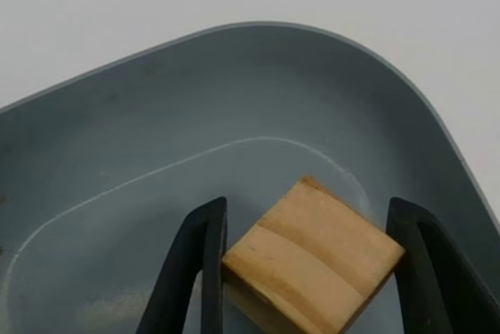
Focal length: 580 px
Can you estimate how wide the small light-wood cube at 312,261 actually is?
2.5 cm
